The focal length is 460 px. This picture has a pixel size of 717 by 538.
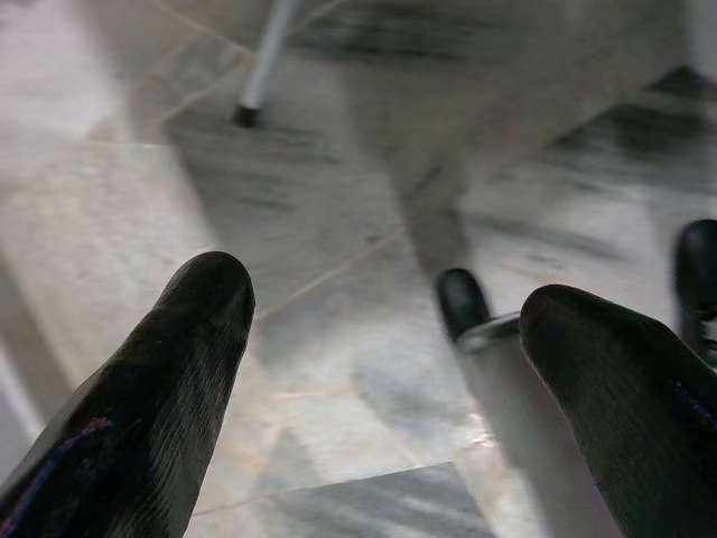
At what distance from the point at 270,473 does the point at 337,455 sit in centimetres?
10.8

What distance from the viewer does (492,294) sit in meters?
0.623

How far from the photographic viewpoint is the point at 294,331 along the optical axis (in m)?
0.657

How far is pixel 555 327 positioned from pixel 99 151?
752 millimetres

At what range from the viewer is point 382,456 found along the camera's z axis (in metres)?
0.658

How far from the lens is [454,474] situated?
647 mm

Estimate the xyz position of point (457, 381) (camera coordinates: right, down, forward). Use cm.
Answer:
(13.4, 16.2, 63.6)

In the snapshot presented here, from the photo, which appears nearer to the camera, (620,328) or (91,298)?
(620,328)

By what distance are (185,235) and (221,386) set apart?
0.634 m

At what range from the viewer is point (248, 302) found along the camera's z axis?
0.100 metres

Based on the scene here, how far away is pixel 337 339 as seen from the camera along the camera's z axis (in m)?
0.651

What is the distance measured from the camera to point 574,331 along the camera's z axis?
0.276 ft

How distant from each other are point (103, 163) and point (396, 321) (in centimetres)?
49.3

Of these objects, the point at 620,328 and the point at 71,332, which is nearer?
the point at 620,328

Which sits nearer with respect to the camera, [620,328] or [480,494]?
[620,328]

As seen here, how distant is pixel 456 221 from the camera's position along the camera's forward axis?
619 millimetres

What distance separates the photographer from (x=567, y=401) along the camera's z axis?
0.281 feet

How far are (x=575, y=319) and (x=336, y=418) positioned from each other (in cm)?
61.9

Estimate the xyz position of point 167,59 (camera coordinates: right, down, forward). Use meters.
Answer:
(-0.281, -0.298, 0.654)

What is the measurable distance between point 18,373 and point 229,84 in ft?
1.662

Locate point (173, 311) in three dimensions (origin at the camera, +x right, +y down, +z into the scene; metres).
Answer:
(-0.032, 0.008, 0.076)
